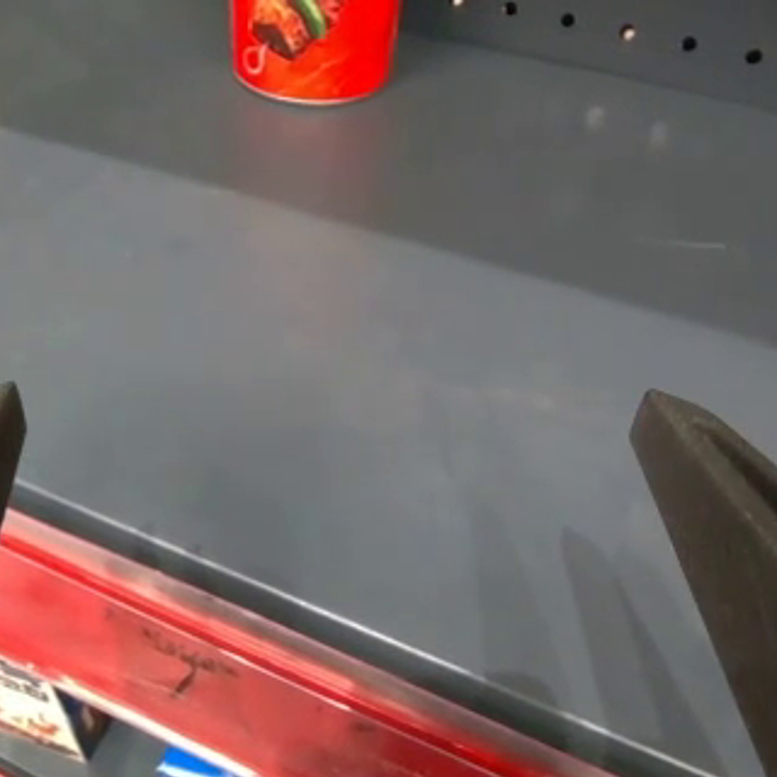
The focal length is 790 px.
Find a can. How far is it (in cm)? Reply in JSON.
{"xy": [312, 44], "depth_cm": 34.9}
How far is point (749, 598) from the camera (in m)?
0.092
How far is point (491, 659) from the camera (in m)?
0.181
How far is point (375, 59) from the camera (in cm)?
36.1
